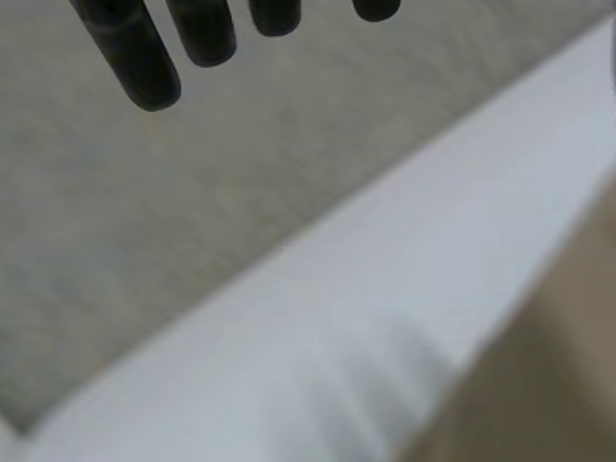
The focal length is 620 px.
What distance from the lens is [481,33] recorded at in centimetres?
60.8

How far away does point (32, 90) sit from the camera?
1.761ft

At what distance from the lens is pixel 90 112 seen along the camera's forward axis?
0.55m

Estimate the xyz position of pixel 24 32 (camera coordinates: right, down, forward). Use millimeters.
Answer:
(-226, -160, 525)

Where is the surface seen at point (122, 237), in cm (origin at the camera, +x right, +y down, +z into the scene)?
(-16.4, 0.6, 57.8)

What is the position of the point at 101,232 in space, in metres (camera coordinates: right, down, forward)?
(-0.181, 0.001, 0.574)

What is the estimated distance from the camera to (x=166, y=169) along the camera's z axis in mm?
573

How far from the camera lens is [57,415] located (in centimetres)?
58.3

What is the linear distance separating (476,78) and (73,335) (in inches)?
18.05

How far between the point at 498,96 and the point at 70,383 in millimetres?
498

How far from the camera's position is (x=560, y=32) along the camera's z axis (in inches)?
24.61

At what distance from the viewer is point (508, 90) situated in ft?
2.04

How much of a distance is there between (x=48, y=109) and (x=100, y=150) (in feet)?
0.17

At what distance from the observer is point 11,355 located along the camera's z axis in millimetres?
580

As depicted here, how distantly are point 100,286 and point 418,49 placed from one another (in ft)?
1.22

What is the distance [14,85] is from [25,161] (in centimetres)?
6.2

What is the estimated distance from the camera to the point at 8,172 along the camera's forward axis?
1.795 ft

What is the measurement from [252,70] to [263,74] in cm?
1.1
